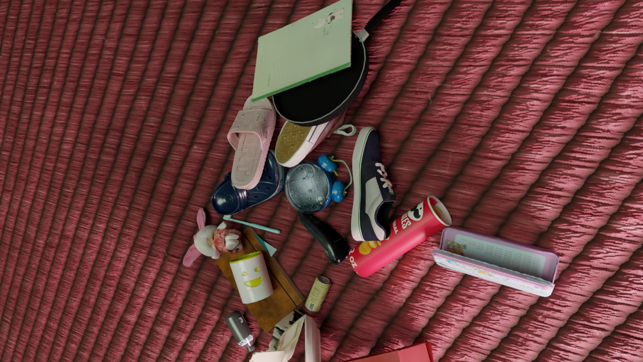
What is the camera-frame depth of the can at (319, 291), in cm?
108.0
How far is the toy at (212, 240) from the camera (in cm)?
118.0
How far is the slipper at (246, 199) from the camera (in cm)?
111.6
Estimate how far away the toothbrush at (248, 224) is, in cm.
116.8
